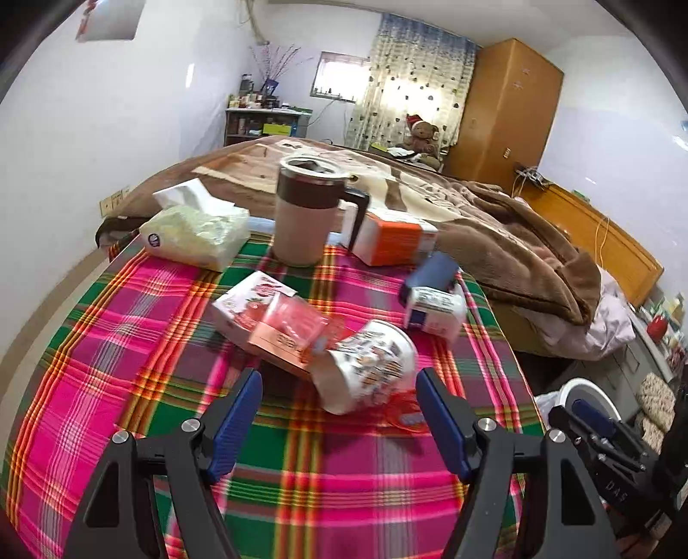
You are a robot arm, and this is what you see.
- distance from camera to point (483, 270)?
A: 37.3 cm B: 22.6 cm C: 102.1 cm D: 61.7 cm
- D: 61.7 cm
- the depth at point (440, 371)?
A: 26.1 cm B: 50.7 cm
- A: 26.1 cm
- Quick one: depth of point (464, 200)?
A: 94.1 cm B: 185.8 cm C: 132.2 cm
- C: 132.2 cm
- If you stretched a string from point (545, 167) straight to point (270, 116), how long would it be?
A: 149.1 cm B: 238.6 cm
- B: 238.6 cm
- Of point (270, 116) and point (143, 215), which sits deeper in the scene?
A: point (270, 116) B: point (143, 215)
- A: point (270, 116)
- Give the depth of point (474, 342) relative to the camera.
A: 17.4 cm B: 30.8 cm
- B: 30.8 cm
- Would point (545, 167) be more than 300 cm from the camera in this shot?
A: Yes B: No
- B: No
